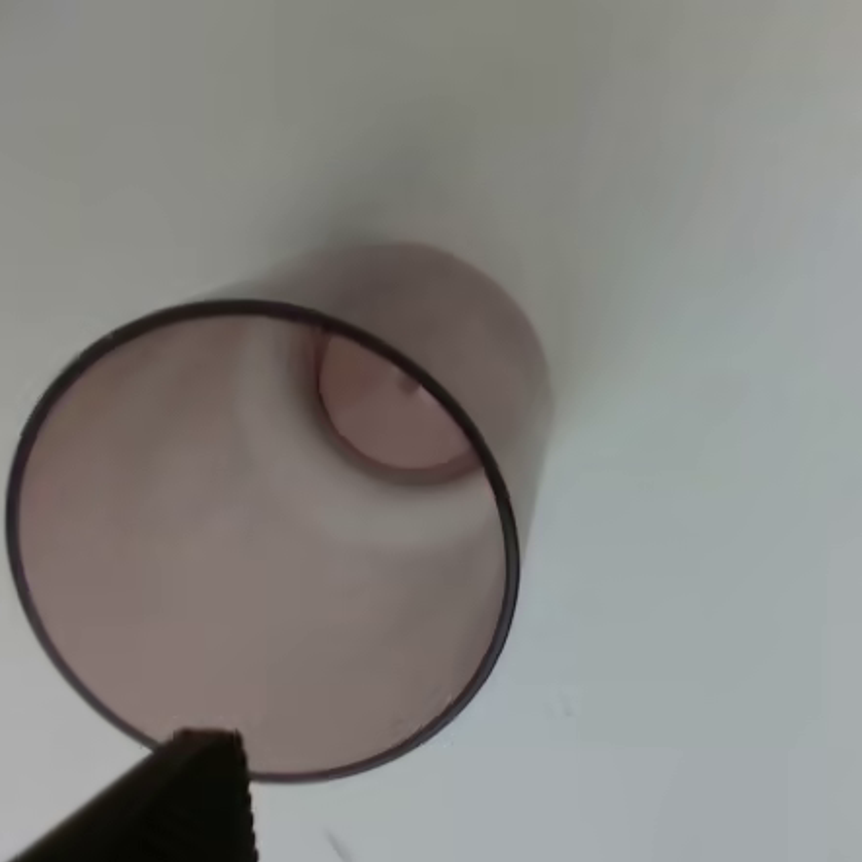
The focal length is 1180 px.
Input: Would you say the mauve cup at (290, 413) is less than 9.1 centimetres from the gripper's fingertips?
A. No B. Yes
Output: A. No
